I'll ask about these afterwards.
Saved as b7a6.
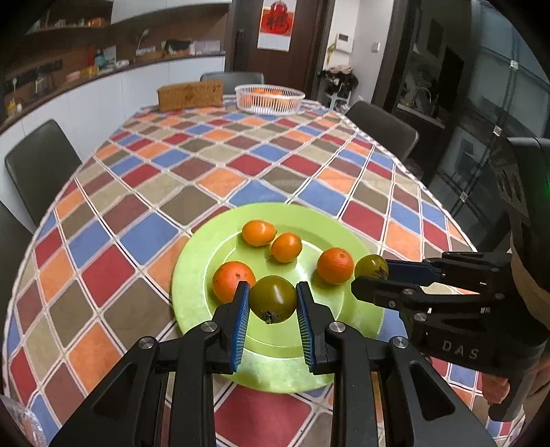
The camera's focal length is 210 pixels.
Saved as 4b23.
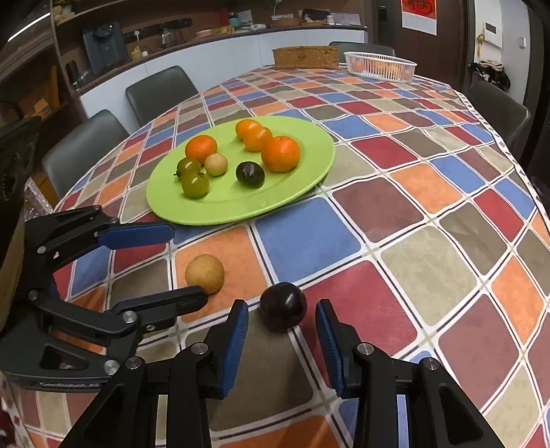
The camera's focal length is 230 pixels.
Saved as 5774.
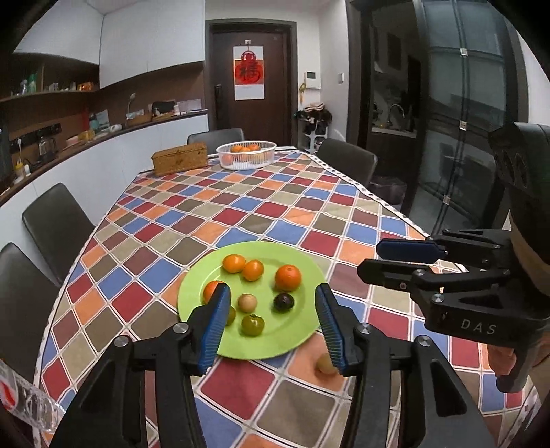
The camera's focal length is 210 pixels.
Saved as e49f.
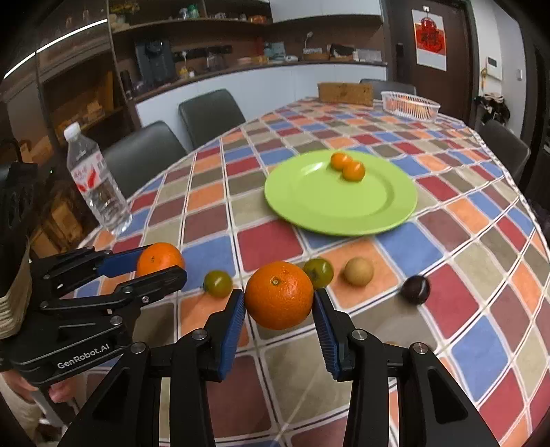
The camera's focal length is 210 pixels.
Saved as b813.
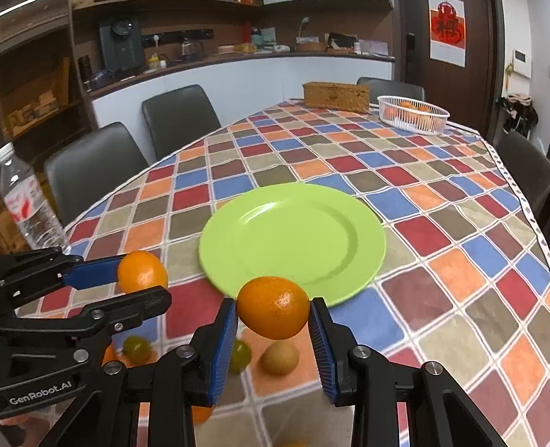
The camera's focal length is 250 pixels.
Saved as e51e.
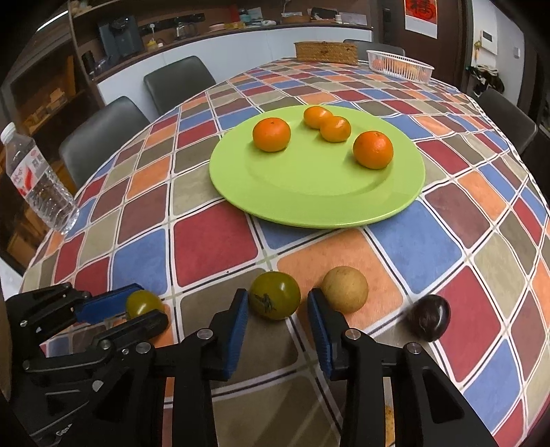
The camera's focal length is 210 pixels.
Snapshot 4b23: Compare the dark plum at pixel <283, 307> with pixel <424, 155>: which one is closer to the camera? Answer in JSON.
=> {"result": "dark plum at pixel <283, 307>"}
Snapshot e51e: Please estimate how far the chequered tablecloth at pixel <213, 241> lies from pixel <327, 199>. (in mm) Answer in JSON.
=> {"result_mm": 94}
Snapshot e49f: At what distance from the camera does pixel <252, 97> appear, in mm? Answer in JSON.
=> {"result_mm": 1353}
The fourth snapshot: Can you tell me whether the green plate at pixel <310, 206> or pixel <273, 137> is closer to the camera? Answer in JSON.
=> {"result": "green plate at pixel <310, 206>"}
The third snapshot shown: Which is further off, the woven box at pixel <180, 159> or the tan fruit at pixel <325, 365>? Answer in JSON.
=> {"result": "woven box"}
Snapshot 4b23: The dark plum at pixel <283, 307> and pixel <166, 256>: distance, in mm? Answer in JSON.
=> {"result_mm": 120}
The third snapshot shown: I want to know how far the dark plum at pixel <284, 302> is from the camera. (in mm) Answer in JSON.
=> {"result_mm": 271}
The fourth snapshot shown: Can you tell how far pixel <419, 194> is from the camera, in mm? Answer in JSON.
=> {"result_mm": 272}
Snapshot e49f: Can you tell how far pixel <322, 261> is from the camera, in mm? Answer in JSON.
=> {"result_mm": 184}
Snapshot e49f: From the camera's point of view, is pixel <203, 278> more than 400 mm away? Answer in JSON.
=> {"result": false}
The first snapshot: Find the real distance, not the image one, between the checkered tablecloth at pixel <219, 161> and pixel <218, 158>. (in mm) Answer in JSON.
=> {"result_mm": 13}
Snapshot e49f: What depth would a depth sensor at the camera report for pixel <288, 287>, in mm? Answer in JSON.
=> {"result_mm": 101}
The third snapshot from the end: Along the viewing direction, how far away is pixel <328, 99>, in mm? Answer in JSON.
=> {"result_mm": 838}
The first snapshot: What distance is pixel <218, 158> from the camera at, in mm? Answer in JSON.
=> {"result_mm": 386}
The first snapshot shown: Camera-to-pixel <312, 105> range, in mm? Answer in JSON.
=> {"result_mm": 849}
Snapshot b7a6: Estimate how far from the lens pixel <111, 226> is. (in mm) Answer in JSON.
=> {"result_mm": 241}
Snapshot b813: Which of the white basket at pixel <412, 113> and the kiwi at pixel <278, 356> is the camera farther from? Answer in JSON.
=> {"result": "white basket"}
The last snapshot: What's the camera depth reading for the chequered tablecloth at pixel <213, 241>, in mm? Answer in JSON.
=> {"result_mm": 163}
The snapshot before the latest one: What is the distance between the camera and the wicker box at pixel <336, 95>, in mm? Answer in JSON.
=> {"result_mm": 827}
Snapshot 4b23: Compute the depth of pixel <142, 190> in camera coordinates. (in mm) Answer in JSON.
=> {"result_mm": 270}
